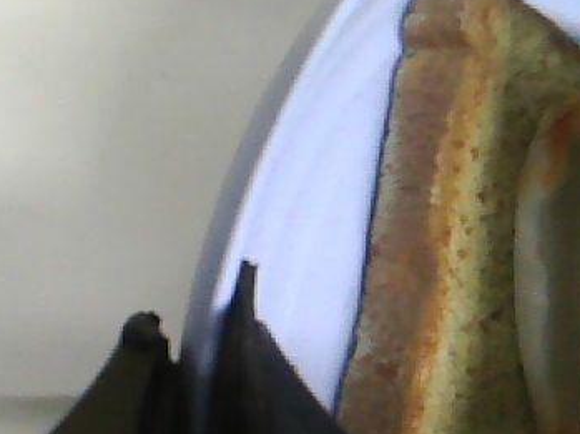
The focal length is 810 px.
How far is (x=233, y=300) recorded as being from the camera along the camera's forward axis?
11.5cm

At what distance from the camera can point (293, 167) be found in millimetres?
151

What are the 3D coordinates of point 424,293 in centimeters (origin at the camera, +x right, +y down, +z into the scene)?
(2.5, 1.4, 15.8)

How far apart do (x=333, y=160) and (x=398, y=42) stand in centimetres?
3.0

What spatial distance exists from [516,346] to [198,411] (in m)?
0.086

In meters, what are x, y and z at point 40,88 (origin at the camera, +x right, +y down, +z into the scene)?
(-0.071, -0.037, 0.226)

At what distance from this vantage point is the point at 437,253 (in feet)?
0.518

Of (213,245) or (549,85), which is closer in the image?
(213,245)

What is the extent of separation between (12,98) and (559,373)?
15.3 centimetres

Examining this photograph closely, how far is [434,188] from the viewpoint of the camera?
0.159 metres

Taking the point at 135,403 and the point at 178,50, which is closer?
the point at 135,403

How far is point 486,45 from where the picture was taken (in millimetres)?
162

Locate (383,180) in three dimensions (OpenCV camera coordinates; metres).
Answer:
(0.019, -0.007, 0.167)

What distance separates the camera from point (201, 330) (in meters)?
0.112

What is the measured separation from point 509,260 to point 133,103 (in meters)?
0.127

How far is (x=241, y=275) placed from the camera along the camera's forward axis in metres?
0.117

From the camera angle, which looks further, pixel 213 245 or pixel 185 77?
pixel 185 77

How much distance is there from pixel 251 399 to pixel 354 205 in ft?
0.260

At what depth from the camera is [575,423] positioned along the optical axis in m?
0.166

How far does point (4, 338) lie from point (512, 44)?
0.141 m

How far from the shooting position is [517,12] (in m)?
0.166

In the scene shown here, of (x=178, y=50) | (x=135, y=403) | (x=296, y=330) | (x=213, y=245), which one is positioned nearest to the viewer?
(x=135, y=403)

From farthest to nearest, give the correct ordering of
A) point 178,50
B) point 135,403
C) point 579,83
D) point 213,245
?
point 178,50 → point 579,83 → point 213,245 → point 135,403
